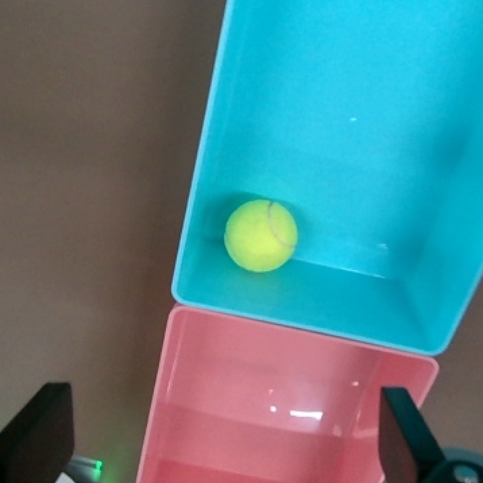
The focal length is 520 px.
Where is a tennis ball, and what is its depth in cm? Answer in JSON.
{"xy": [262, 234], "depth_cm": 44.8}
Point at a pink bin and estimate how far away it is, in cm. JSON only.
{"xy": [275, 449], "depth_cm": 63.3}
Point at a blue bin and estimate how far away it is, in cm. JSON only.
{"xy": [397, 84], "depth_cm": 44.1}
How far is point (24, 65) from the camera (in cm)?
44.5
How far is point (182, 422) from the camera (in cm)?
61.9
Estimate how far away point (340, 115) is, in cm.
45.5
